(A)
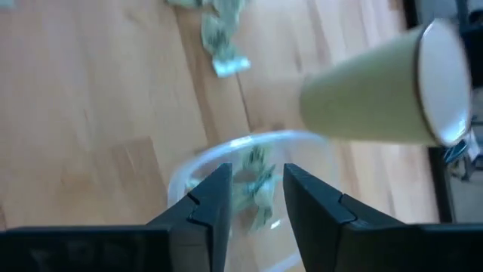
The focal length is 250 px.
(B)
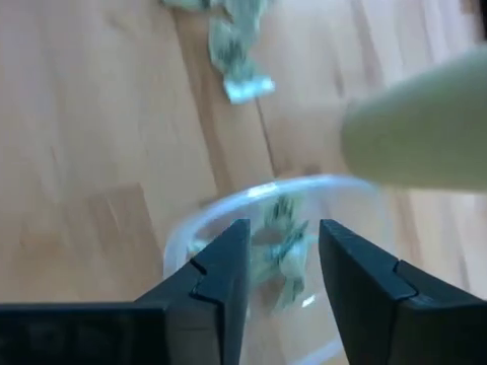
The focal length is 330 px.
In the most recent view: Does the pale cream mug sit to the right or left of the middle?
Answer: right
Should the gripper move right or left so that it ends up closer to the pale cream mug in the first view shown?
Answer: right
